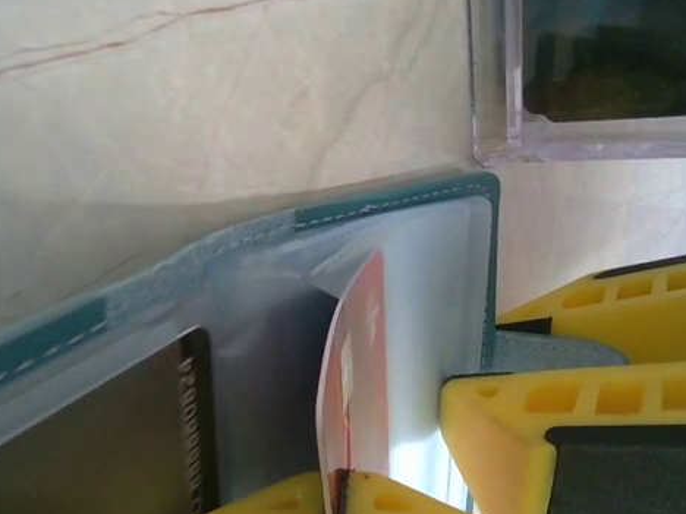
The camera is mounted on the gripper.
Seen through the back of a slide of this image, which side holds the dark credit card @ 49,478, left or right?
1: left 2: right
2: right
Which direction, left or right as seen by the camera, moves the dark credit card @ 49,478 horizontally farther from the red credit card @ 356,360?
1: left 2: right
1: left
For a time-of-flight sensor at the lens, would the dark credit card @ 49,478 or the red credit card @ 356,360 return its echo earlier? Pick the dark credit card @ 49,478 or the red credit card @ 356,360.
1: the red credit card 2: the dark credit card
2: the dark credit card
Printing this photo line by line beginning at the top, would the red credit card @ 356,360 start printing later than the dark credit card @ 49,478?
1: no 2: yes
1: no
